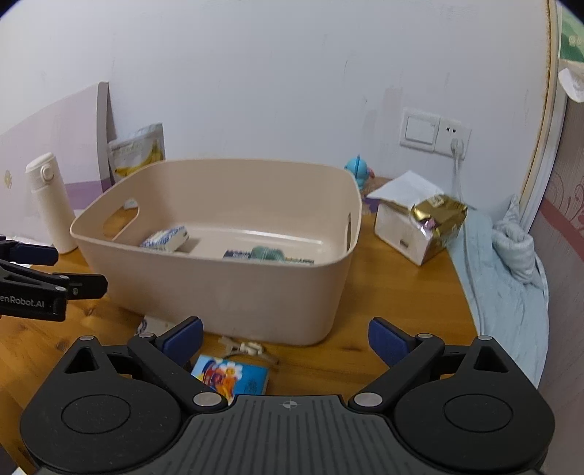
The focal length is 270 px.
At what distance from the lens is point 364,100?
507mm

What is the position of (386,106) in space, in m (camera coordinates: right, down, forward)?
(0.209, -0.328, 0.506)

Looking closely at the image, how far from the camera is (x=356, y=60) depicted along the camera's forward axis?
0.46m

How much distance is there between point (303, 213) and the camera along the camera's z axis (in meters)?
0.37

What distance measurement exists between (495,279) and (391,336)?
0.47 m

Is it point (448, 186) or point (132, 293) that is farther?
point (448, 186)

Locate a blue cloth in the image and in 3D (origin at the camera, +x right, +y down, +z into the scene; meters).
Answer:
(507,278), at (0.440, 0.043, 0.425)

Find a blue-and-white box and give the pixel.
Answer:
[166, 238]

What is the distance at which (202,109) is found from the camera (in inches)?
22.48

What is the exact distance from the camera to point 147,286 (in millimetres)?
221

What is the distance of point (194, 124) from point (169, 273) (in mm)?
547

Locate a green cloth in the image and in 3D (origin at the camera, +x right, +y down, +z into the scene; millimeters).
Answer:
[268,253], at (-25, -4, 295)

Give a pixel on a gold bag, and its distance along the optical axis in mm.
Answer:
[419, 223], 339 mm

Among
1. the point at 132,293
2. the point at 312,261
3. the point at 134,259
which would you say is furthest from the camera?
the point at 312,261

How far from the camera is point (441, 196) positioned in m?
0.38

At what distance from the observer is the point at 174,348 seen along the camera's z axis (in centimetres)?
9.7

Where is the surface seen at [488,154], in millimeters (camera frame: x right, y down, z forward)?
(487, -253, 507)

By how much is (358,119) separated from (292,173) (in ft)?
1.03

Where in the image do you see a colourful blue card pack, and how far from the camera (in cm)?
(230, 378), 20.9 cm

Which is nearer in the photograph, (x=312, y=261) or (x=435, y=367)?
(x=435, y=367)

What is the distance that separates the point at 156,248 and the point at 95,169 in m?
0.53

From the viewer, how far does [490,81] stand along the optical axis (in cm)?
39.7

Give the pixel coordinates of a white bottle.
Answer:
[51,208]
